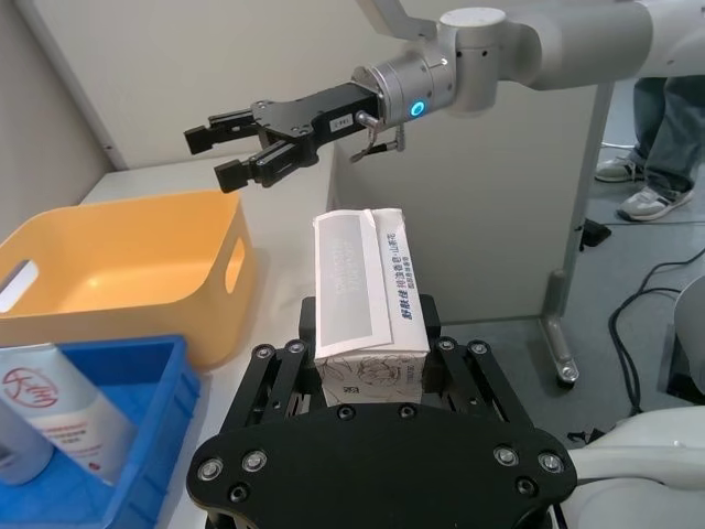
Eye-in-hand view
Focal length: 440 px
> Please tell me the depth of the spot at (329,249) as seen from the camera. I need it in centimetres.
Approximately 16.6 centimetres.
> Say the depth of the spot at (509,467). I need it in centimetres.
Looks like 10.6 centimetres.
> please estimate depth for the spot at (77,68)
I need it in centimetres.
Roughly 73.2 centimetres.
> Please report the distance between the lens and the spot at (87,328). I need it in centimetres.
About 40.4 centimetres.
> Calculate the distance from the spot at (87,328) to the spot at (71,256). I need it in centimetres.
Close to 17.3 centimetres.
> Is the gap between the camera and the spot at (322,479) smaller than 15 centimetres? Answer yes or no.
Yes.
